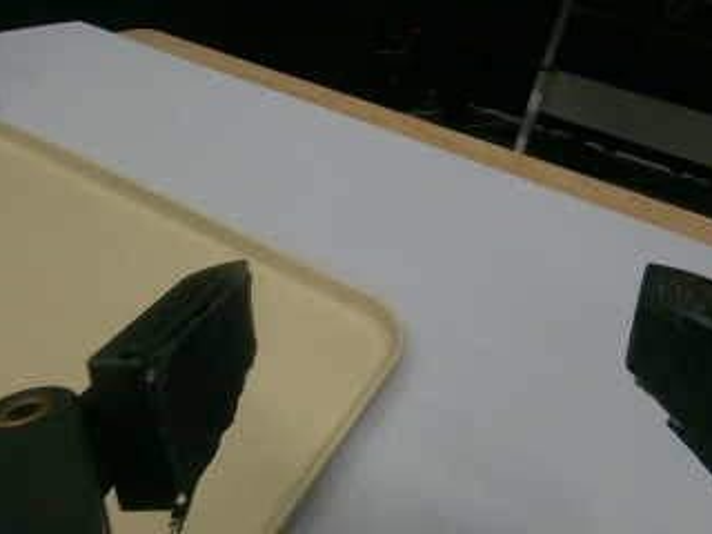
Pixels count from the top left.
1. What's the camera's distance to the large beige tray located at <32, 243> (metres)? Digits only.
0.299
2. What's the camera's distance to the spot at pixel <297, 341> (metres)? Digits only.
0.260
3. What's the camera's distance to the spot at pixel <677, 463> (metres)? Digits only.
0.222
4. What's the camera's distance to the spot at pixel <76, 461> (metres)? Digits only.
0.054
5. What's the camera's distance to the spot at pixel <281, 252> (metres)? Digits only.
0.300
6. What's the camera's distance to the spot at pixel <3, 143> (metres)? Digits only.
0.380
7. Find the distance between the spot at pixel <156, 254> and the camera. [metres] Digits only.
0.302
